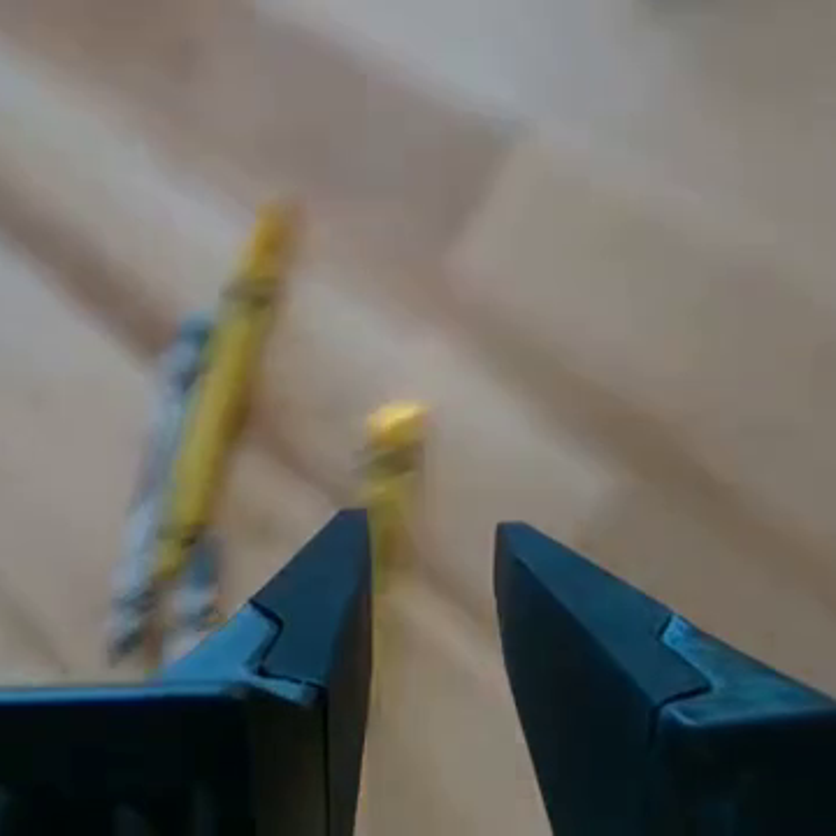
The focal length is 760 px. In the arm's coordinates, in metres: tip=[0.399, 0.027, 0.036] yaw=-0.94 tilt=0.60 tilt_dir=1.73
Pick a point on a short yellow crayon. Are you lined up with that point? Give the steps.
Short yellow crayon: at (391, 465)
Spot straight below the gripper: (548, 499)
Error right in the picture ≈ -0.034 m
Error up in the picture ≈ 0.004 m
Picture right, in the arm's axes = (cos(yaw), sin(yaw)) = (cos(-0.94), sin(-0.94)) = (0.590, -0.808)
Picture up, in the arm's axes = (-sin(yaw), cos(yaw)) = (0.808, 0.590)
Move = error right × picture right + error up × picture up = -0.034 × (0.590, -0.808) + 0.004 × (0.808, 0.590) = (-0.017, 0.030) m
Goal = tip + move = (0.399, 0.027) + (-0.017, 0.030) = (0.382, 0.057) m
Length of the move = √((-0.017)² + 0.030²) = 0.034 m
Lined up (within 0.02 m)? 0.034 ≥ 0.02, so no
